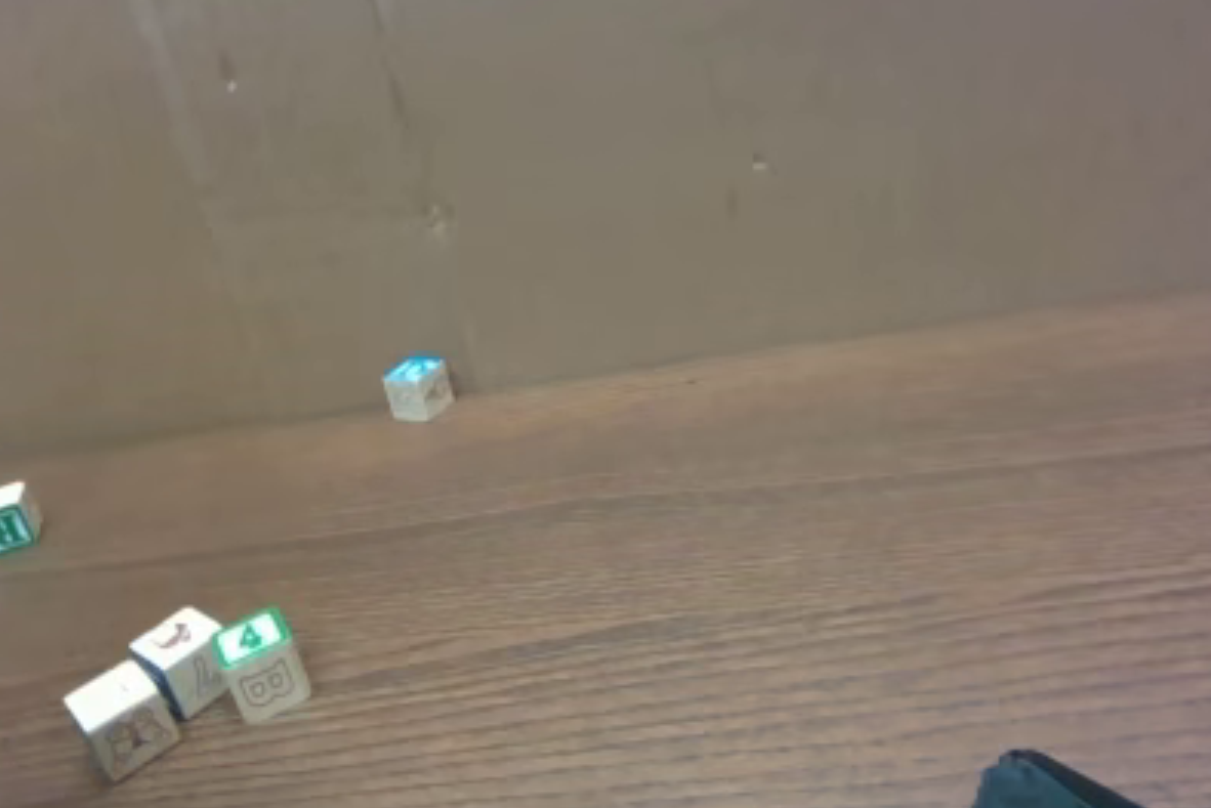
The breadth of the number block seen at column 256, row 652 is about 3.0 cm.
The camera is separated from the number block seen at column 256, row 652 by 39.5 cm.
